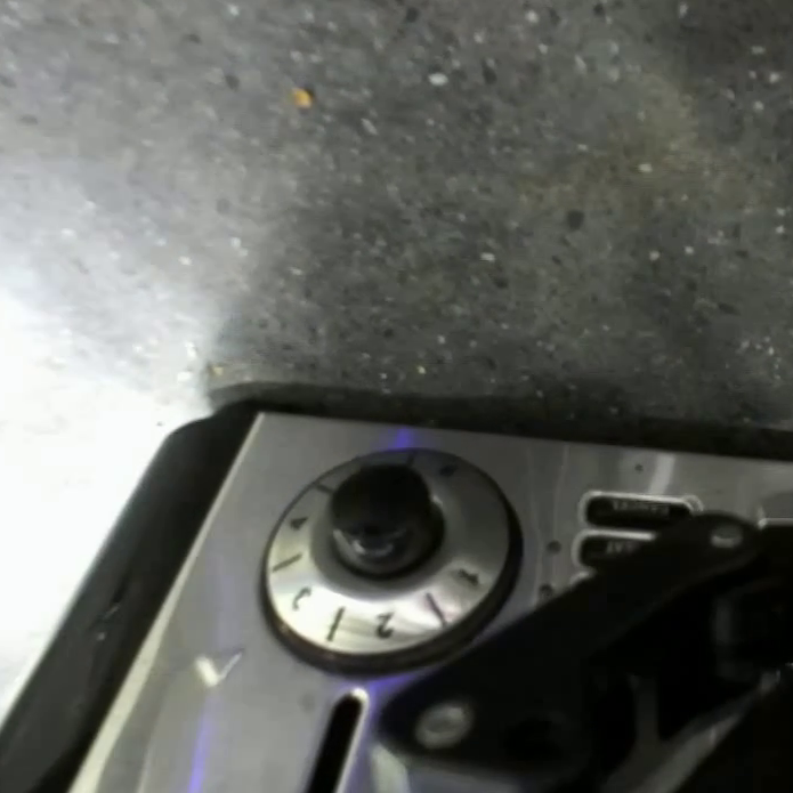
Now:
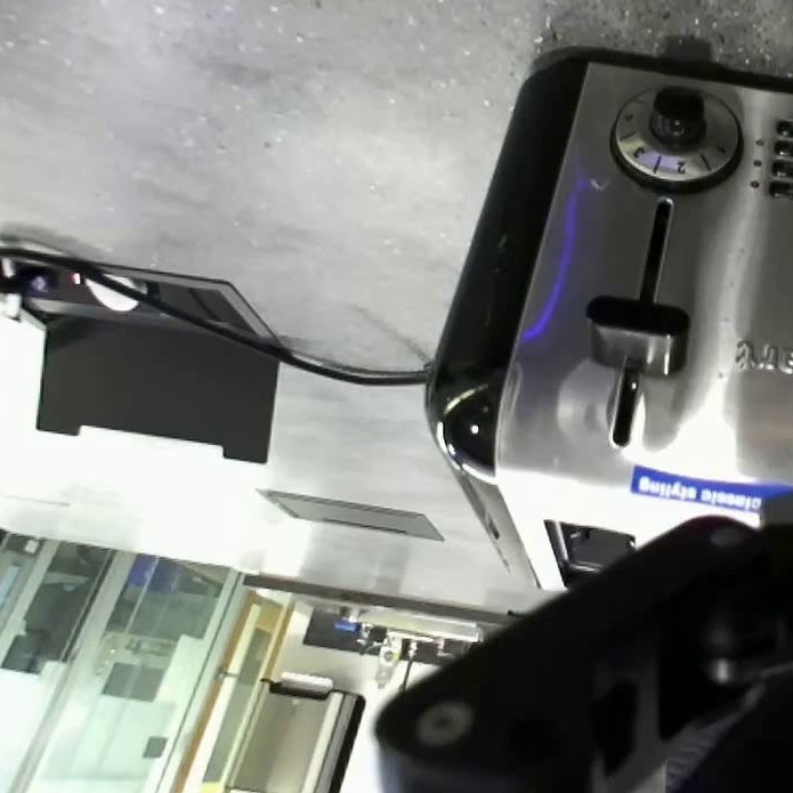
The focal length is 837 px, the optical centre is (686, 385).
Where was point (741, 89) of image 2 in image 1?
[524, 444]
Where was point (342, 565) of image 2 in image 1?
out of view
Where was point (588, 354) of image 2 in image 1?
out of view
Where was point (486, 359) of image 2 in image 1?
out of view
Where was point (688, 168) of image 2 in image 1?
[400, 624]
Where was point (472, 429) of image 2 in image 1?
out of view
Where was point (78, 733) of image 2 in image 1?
out of view
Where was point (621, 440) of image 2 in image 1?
out of view
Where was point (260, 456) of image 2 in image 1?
out of view
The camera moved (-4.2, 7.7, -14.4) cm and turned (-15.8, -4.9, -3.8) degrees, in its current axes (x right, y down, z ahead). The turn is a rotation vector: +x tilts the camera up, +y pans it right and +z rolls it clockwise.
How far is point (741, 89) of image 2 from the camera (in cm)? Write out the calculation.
In image 1: (524, 444)
Lens distortion: small
Without the rotation = (524, 444) rotated by (15.8, 4.9, 3.8) degrees = (599, 203)
Disparity in x = 599 - 741 = -142 px
Pixels from centre = 599 - 686 = -87 px
Depth = (focal length × move right - pixels from centre × move ahead) / disparity = (837 × (-4.2) - (-87) × (-14.4)) / (-142) = (-3515.4 - 1252.8) / (-142) = -4768.2 / (-142) = 33.6 cm
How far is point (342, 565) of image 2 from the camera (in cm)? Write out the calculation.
In image 1: out of view, so can't triangulate
Depth by eye ≈ 145.5 cm
